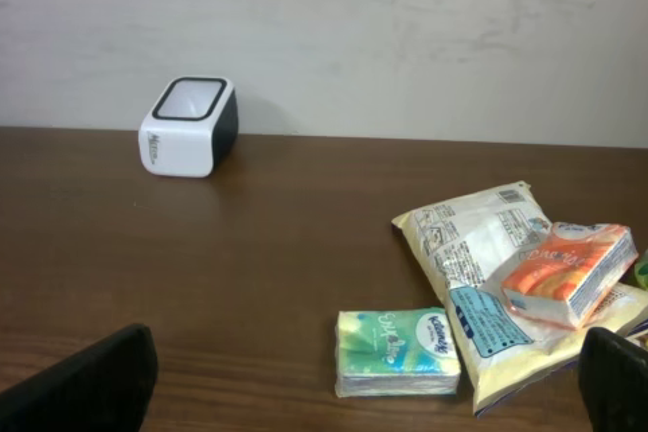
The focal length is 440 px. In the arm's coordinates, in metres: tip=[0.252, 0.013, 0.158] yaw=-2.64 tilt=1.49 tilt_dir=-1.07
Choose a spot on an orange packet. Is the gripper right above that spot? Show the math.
Orange packet: at (568, 271)
Spot straight below the gripper: below the picture
Gap right in the picture ~ 0.120 m
Gap up in the picture ~ 0.137 m
Picture right, in the arm's axes = (cos(yaw), sin(yaw)) = (cos(-2.64), sin(-2.64)) = (-0.877, -0.481)
Picture up, in the arm's axes = (-sin(yaw), cos(yaw)) = (0.481, -0.877)
Move = gap right * picture right + gap up * picture up = 0.120 * (-0.877, -0.481) + 0.137 * (0.481, -0.877) = (-0.039, -0.178) m
New position = tip + move = (0.252, 0.013) + (-0.039, -0.178) = (0.213, -0.165) m
Distance to move = sqrt((-0.039)**2 + (-0.178)**2) = 0.182 m
Lined up (within 0.02 m)? 0.182 >= 0.02, so no
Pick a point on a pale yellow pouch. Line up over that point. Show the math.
Pale yellow pouch: at (484, 260)
Spot straight below the gripper: below the picture
Gap right in the picture ~ 0.087 m
Gap up in the picture ~ 0.190 m
Picture right, in the arm's axes = (cos(yaw), sin(yaw)) = (cos(-2.64), sin(-2.64)) = (-0.877, -0.481)
Picture up, in the arm's axes = (-sin(yaw), cos(yaw)) = (0.481, -0.877)
Move = gap right * picture right + gap up * picture up = 0.087 * (-0.877, -0.481) + 0.190 * (0.481, -0.877) = (0.015, -0.208) m
New position = tip + move = (0.252, 0.013) + (0.015, -0.208) = (0.267, -0.195) m
Distance to move = sqrt(0.015**2 + (-0.208)**2) = 0.209 m
Lined up already (within 0.02 m)? 0.209 >= 0.02, so no
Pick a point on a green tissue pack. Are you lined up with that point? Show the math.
Green tissue pack: at (397, 353)
Spot straight below the gripper: below the picture
Gap right in the picture ~ 0.018 m
Gap up in the picture ~ 0.114 m
Picture right, in the arm's axes = (cos(yaw), sin(yaw)) = (cos(-2.64), sin(-2.64)) = (-0.877, -0.481)
Picture up, in the arm's axes = (-sin(yaw), cos(yaw)) = (0.481, -0.877)
Move = gap right * picture right + gap up * picture up = 0.018 * (-0.877, -0.481) + 0.114 * (0.481, -0.877) = (0.039, -0.109) m
New position = tip + move = (0.252, 0.013) + (0.039, -0.109) = (0.291, -0.096) m
Distance to move = sqrt(0.039**2 + (-0.109)**2) = 0.116 m
Lined up (within 0.02 m)? 0.116 >= 0.02, so no
